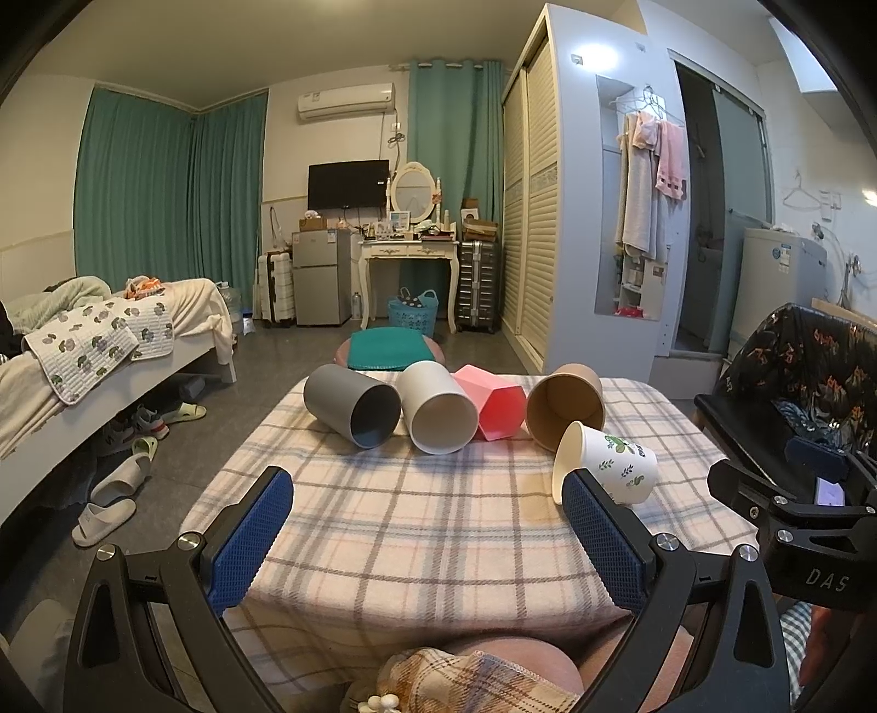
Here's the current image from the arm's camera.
Query: Which sideways nudge to the grey cup at (351, 402) is the risky one with the brown cup at (568, 394) nearby, left or right from the camera's view?
Result: right
Query: If I poke the left side of the grey cup at (351, 402), as seen in the image, does it move closer to the brown cup at (568, 394)?
Result: yes
